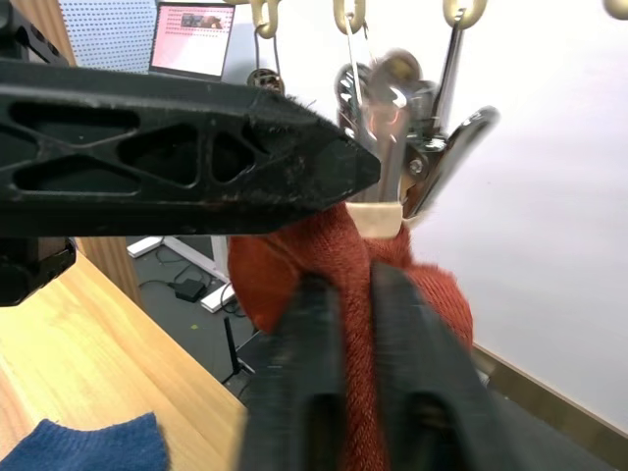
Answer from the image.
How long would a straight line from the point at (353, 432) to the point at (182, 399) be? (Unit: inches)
10.1 inches.
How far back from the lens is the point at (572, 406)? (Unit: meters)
0.898 meters.
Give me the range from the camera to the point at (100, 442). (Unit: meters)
0.244 meters.
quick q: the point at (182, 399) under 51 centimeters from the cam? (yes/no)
Yes.
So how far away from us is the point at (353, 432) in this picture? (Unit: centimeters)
7.2 centimeters.
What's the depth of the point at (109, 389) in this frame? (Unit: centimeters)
29.2 centimeters.
